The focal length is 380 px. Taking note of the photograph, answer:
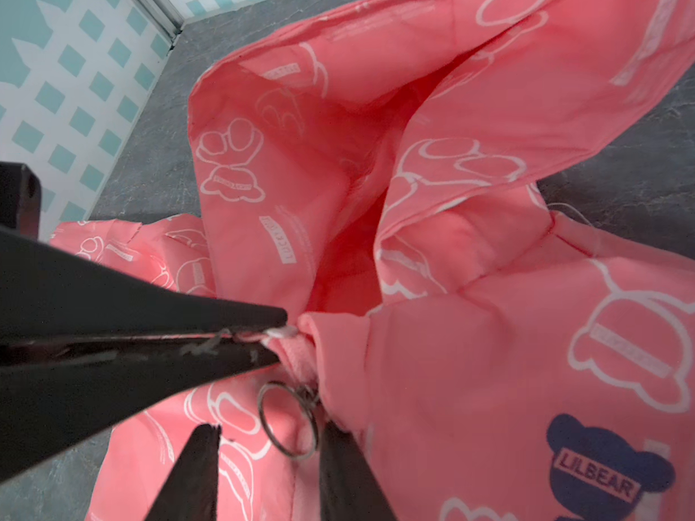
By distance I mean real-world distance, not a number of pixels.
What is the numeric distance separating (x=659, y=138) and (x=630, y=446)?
6.18 inches

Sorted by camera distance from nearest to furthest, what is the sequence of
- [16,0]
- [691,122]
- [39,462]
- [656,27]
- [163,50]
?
[39,462] → [656,27] → [691,122] → [16,0] → [163,50]

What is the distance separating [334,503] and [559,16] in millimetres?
208

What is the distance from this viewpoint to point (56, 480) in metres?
0.304

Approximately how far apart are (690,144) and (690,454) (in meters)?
0.148

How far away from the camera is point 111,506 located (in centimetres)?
24.3

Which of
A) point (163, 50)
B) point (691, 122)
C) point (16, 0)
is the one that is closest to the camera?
point (691, 122)

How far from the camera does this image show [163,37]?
570 millimetres

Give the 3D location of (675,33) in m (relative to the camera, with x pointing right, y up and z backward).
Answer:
(0.126, 0.084, -0.177)

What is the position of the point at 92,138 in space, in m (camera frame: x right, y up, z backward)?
(-0.384, 0.173, -0.500)

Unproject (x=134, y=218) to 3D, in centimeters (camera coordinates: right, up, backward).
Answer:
(-25.0, 4.5, -40.1)

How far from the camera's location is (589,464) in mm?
156

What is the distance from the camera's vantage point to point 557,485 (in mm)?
154

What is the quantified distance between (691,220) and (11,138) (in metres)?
0.639

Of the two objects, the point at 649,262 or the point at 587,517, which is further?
the point at 649,262

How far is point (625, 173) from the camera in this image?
0.235 metres

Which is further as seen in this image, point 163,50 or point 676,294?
point 163,50

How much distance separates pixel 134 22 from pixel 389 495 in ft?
2.205

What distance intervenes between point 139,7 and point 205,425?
2.178 feet

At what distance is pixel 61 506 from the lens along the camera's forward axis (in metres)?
0.291

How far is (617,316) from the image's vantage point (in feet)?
0.557

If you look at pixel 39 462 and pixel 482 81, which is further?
pixel 482 81

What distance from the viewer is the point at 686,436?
15.7cm
